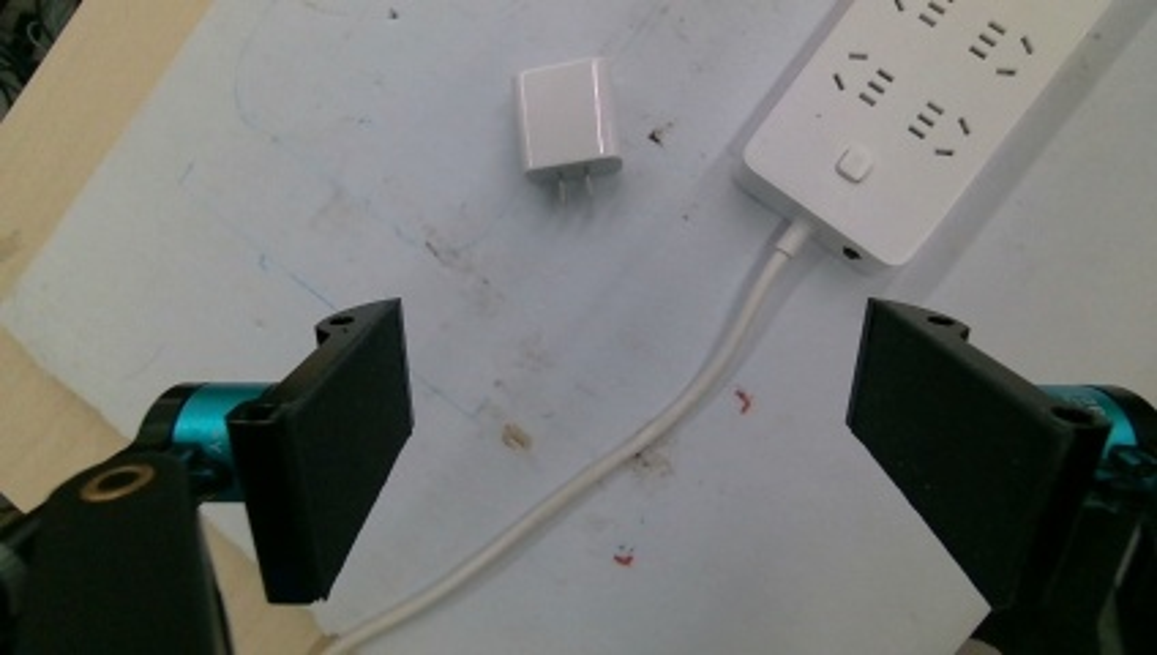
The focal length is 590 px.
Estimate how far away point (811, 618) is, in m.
0.28
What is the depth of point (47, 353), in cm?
33.2
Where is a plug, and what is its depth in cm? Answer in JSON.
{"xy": [568, 121], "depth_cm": 26.9}
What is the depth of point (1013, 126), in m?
0.27
